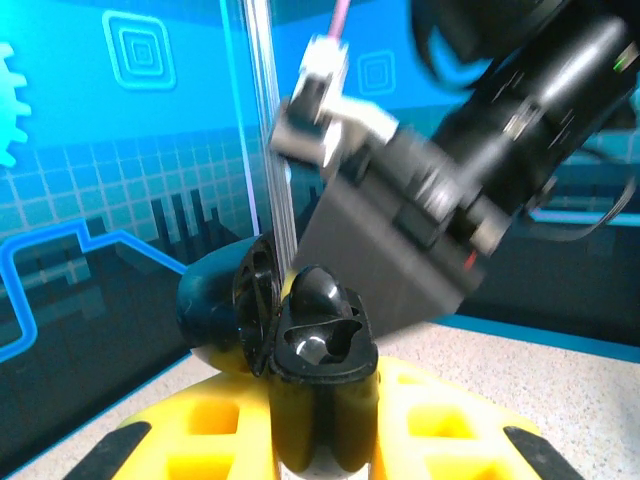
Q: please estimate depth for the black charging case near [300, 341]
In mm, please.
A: Roughly 74 millimetres.
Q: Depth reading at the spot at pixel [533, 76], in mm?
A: Close to 171 millimetres.
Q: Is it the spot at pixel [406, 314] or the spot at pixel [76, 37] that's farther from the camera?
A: It's the spot at pixel [76, 37].
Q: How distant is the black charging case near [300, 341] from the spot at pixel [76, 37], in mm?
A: The distance is about 665 millimetres.
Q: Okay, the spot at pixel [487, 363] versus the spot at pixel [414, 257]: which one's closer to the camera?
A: The spot at pixel [414, 257] is closer.
